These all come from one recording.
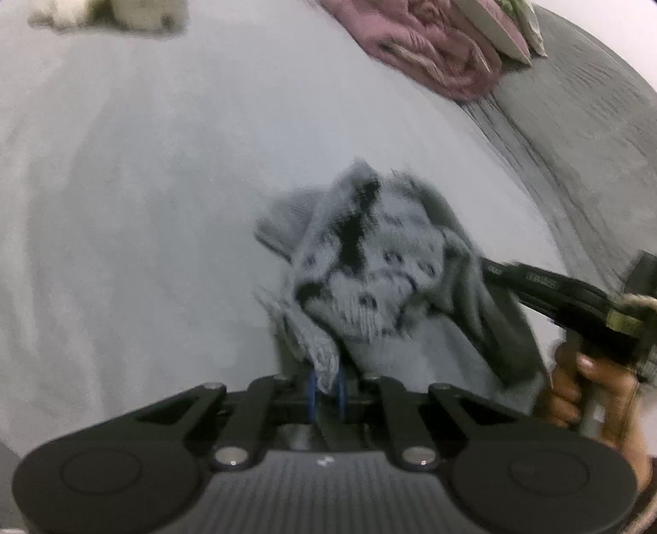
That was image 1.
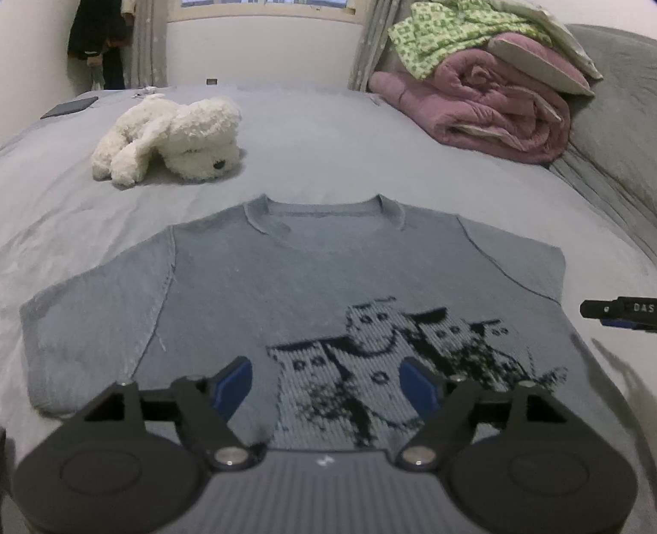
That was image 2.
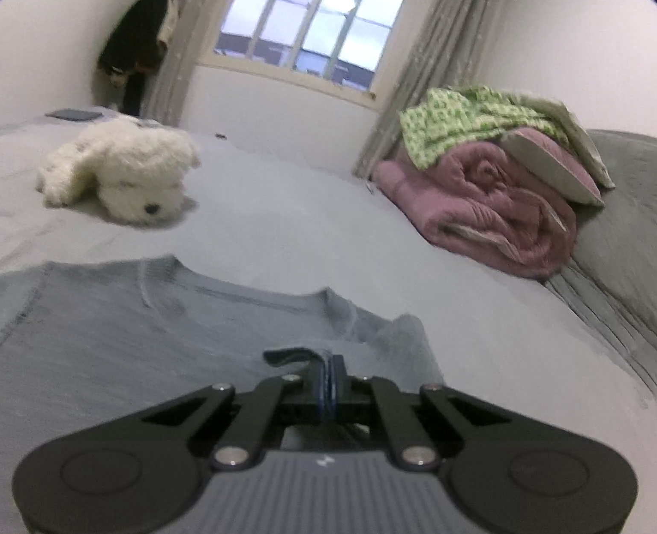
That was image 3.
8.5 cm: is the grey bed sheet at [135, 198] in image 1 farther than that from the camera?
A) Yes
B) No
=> A
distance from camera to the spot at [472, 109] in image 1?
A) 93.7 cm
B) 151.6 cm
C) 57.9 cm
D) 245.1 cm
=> A
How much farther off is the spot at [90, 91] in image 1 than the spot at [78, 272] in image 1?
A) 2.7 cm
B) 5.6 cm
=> B
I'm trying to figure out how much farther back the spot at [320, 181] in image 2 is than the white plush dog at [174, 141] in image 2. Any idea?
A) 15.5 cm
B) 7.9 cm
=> B
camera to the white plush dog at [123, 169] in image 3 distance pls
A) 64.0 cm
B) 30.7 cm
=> B
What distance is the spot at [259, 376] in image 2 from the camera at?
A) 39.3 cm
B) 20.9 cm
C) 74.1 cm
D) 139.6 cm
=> B
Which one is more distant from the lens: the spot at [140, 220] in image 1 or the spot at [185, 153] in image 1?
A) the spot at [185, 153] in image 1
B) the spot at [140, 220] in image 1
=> A
